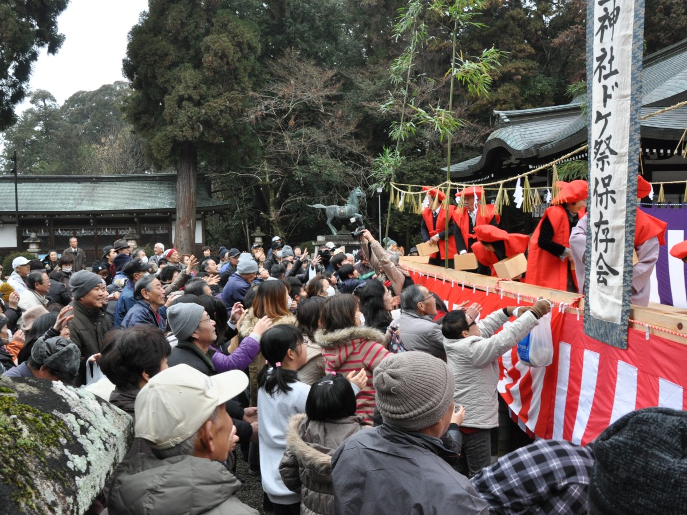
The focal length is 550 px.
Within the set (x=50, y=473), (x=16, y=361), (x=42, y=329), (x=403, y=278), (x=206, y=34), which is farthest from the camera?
(x=206, y=34)

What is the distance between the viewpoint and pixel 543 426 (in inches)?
142

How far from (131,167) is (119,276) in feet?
87.5

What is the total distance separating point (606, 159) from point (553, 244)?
1681 millimetres

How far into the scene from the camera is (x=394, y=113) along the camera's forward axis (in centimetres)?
2203

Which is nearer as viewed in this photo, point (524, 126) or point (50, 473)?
point (50, 473)

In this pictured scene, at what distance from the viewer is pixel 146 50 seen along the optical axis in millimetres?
20156

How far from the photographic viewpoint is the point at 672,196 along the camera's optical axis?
9.48m

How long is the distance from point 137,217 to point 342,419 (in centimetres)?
2278

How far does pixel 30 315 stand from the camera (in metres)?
4.11

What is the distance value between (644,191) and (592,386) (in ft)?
5.91

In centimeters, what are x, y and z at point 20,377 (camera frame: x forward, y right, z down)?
(144, -85, 31)

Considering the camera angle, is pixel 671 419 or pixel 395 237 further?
pixel 395 237

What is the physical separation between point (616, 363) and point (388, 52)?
77.5 feet

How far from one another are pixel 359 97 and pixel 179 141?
765 centimetres

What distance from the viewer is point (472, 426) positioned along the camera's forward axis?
318cm

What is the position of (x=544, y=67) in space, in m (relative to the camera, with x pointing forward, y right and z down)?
(23.16, 8.49, -8.03)

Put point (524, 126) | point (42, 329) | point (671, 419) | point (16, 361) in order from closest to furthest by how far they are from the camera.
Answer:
point (671, 419) < point (42, 329) < point (16, 361) < point (524, 126)

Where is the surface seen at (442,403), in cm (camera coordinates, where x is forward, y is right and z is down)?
(163, 29, 43)

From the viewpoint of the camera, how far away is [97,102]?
149 feet

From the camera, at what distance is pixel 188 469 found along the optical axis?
149 centimetres

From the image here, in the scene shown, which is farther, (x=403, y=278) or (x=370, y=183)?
(x=370, y=183)

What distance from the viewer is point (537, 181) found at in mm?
11109
